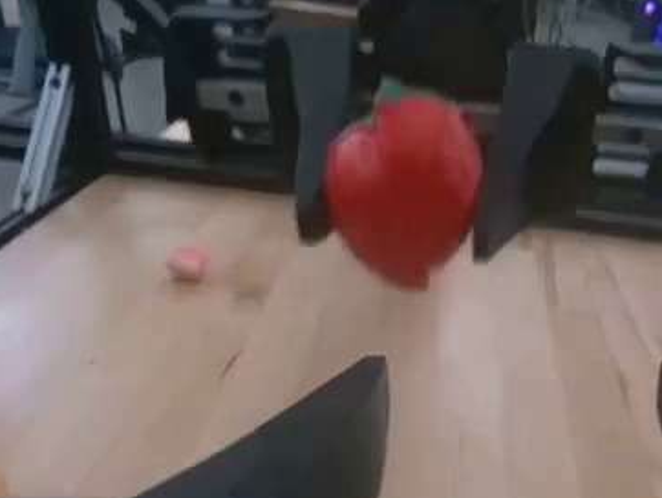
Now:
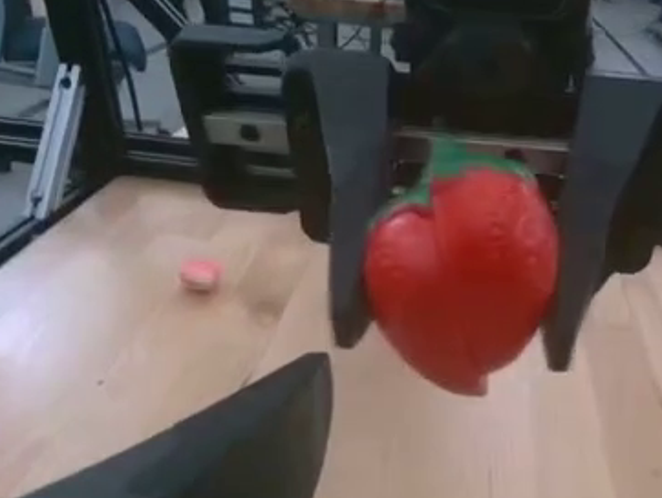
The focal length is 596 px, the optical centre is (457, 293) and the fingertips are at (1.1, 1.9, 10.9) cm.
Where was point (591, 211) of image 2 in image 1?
[512, 152]
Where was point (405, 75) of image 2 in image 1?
[368, 55]
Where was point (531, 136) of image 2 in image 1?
[473, 101]
